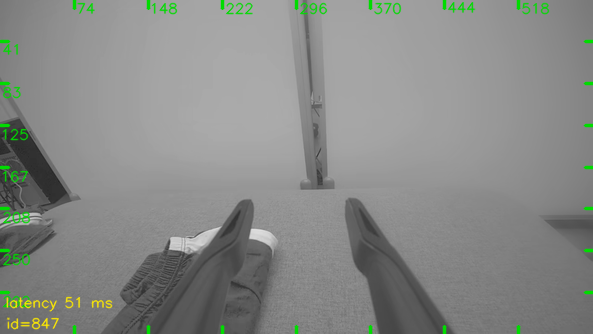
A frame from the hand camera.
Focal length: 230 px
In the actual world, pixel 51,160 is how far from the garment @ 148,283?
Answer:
99.7 cm
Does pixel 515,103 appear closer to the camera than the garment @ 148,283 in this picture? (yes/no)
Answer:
no
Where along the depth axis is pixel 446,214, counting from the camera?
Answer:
35.8 cm
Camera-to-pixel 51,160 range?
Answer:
83.6 cm
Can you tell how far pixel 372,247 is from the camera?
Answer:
8.2 cm
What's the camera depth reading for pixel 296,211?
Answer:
40.3 cm
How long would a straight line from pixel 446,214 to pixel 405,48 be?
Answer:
43.9 cm
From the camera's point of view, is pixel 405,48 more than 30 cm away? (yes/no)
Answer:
yes
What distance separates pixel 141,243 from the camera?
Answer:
36.2 cm
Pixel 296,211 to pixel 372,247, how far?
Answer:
32.3 cm
